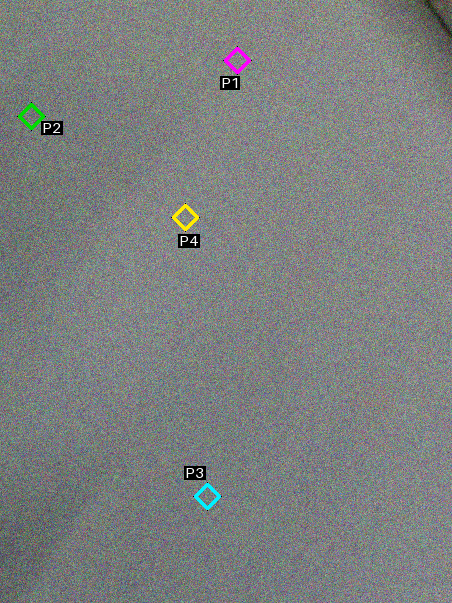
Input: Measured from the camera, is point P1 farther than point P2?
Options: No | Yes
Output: Yes
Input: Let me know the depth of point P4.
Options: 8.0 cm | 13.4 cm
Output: 13.4 cm
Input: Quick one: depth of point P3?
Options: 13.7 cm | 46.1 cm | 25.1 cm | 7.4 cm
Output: 13.7 cm
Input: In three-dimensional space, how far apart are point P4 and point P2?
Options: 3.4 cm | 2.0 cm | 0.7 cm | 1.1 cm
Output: 3.4 cm
